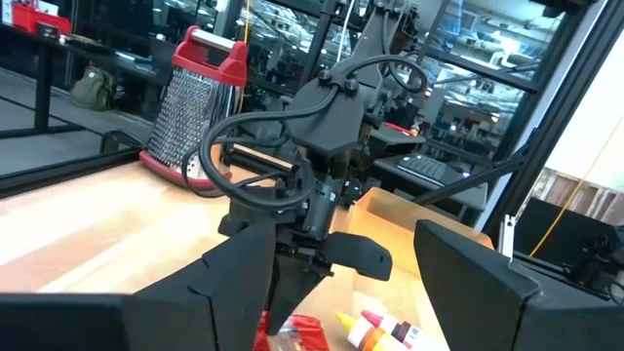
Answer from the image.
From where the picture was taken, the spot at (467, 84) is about 134.2 inches away.
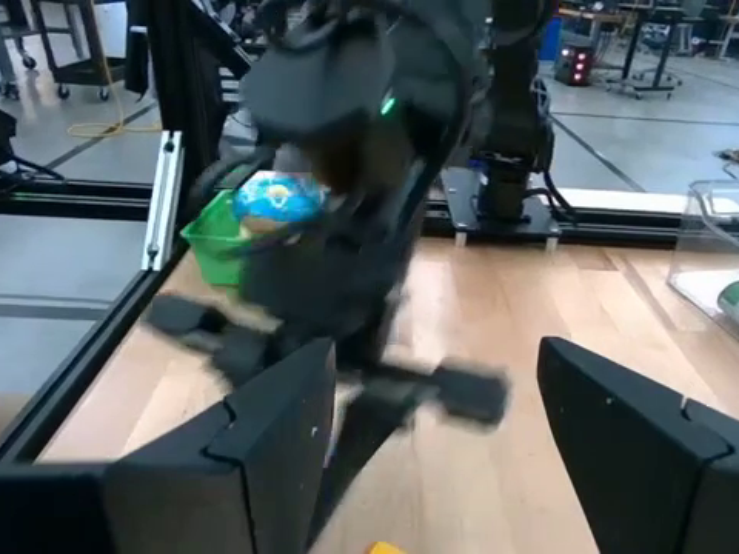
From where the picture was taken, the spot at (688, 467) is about 2.3 inches away.
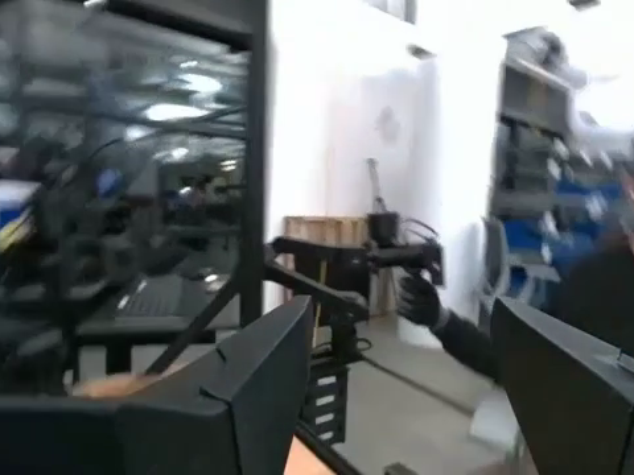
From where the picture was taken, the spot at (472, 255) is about 141.7 inches away.
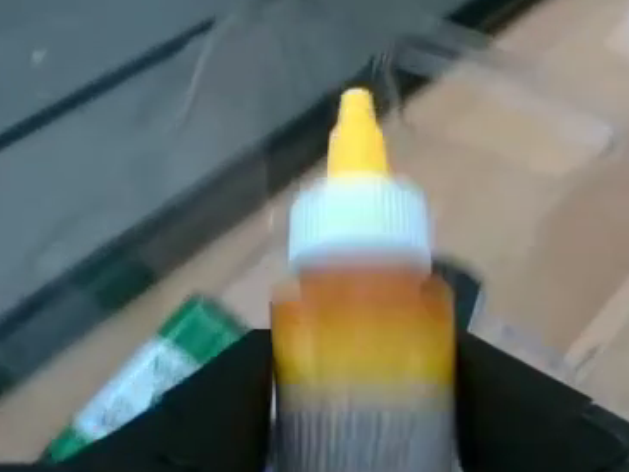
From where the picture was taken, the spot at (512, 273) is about 9.9 inches away.
